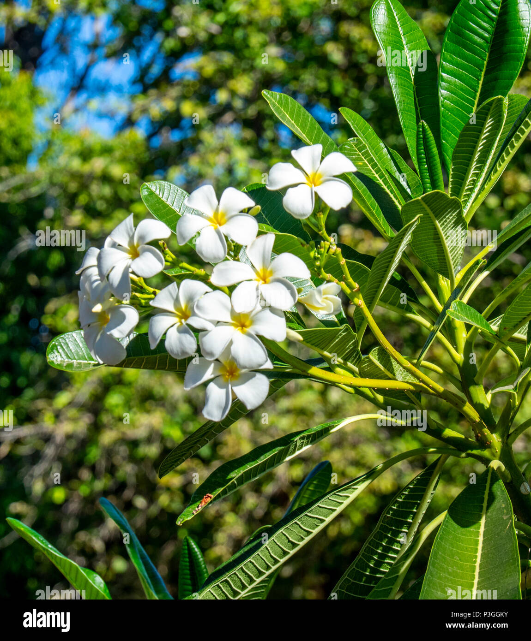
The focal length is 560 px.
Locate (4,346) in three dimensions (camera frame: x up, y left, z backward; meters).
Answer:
(-0.18, 1.82, -3.88)

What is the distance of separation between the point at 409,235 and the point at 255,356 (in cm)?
27

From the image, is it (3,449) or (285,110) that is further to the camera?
(3,449)

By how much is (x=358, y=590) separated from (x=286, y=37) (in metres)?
3.57

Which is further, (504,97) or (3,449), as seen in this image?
(3,449)

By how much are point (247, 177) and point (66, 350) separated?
2647mm

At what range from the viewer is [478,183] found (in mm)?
825

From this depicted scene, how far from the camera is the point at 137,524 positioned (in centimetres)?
327

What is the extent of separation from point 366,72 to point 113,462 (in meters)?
2.85

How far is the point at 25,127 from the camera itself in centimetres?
419

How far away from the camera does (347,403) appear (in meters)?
3.01

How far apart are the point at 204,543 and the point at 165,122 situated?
271cm

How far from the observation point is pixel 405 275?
2977 mm

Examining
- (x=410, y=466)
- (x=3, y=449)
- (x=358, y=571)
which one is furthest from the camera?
(x=3, y=449)

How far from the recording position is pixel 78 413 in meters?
3.28

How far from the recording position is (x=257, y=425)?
307cm

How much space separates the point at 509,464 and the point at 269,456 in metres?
0.33

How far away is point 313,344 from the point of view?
25.9 inches

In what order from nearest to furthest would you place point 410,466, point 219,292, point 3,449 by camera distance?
point 219,292
point 410,466
point 3,449

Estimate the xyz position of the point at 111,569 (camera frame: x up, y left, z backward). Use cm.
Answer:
(-147, 90, -328)

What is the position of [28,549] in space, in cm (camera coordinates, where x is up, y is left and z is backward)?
(-146, 151, -354)

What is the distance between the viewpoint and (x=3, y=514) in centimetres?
354

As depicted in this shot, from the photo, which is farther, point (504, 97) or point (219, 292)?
point (504, 97)
